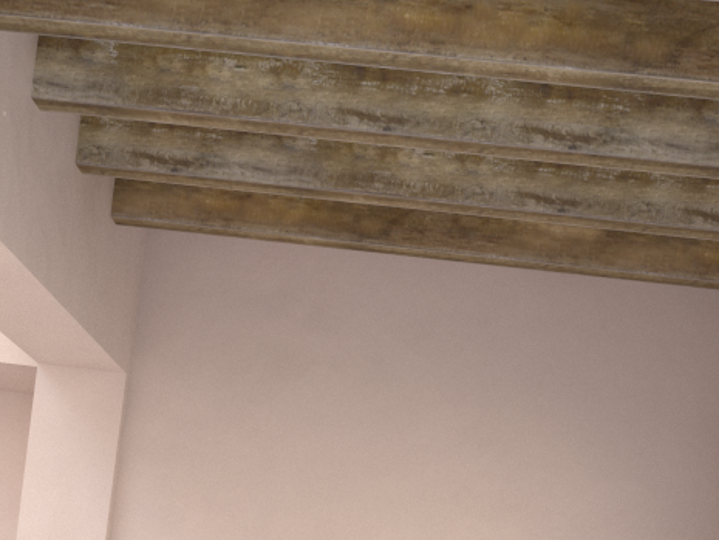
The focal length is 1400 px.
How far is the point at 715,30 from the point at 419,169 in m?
1.31

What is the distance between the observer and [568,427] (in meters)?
5.99

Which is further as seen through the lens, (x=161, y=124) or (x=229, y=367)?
(x=229, y=367)

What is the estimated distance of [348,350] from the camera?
241 inches

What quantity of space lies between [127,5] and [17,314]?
1.57 metres

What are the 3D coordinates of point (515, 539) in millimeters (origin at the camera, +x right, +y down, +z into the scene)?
(661, 1070, 5875)

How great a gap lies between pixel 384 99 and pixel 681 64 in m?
0.95

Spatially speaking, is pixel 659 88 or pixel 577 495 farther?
pixel 577 495

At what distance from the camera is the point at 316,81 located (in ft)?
15.1

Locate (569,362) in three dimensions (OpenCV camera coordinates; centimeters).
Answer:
(87, 37, 607)

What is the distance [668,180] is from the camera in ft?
16.5

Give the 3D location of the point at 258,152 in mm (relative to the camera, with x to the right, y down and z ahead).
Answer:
(-341, -372, 5116)

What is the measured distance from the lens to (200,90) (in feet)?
15.1

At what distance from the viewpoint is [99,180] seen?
548 centimetres

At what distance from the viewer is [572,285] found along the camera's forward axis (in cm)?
616

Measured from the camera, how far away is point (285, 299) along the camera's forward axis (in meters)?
6.20

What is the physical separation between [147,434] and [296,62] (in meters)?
2.04

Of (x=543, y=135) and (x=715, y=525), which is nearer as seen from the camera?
(x=543, y=135)

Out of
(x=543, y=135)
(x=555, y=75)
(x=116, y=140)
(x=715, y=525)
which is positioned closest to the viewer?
(x=555, y=75)

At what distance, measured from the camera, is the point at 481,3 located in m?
4.04

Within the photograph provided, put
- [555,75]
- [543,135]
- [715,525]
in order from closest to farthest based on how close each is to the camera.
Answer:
1. [555,75]
2. [543,135]
3. [715,525]

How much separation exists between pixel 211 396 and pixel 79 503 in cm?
72

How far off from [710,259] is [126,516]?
2.53 m
